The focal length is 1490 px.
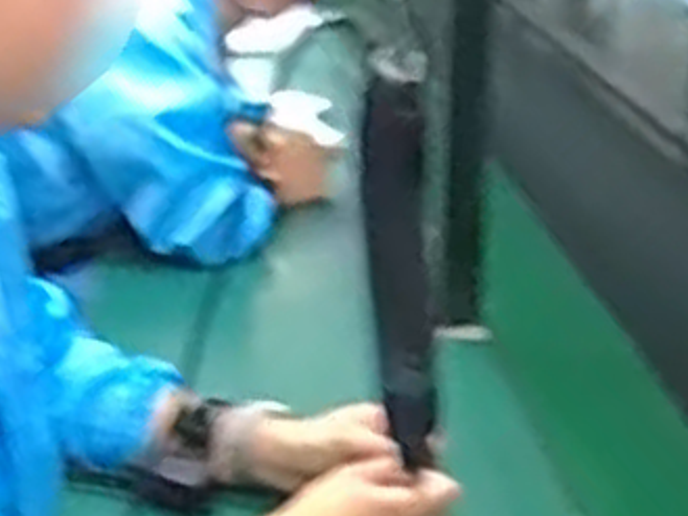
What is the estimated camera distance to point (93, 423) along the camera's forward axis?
121.9 centimetres

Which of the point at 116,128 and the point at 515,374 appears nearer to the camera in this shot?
the point at 515,374

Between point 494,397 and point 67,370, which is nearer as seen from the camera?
point 67,370

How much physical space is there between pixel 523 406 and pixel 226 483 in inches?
16.73

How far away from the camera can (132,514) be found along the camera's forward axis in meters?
1.157

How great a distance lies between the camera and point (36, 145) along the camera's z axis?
1.746m

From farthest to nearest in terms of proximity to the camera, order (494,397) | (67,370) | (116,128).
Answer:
(116,128)
(494,397)
(67,370)

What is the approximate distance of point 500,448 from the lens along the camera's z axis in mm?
1428

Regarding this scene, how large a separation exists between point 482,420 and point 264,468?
358 millimetres

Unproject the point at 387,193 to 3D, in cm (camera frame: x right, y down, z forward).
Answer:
(2.1, -3.1, 74.3)

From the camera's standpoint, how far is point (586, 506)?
1373mm

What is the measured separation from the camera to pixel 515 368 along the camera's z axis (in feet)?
4.930

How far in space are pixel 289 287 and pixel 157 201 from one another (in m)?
0.185

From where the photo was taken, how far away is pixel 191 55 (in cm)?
178.5

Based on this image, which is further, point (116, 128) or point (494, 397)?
point (116, 128)

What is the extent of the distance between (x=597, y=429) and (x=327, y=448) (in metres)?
0.411

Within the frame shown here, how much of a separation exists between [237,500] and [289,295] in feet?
1.938

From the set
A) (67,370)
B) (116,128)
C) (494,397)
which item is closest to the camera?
(67,370)

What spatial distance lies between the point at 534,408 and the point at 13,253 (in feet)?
1.858

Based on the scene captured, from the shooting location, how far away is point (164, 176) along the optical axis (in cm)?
174.1

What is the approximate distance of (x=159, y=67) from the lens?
1705 millimetres

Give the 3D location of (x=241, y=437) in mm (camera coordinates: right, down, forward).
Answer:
(-79, 139, 1148)

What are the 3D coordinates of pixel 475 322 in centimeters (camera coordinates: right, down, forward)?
(13.4, 6.7, 153.9)
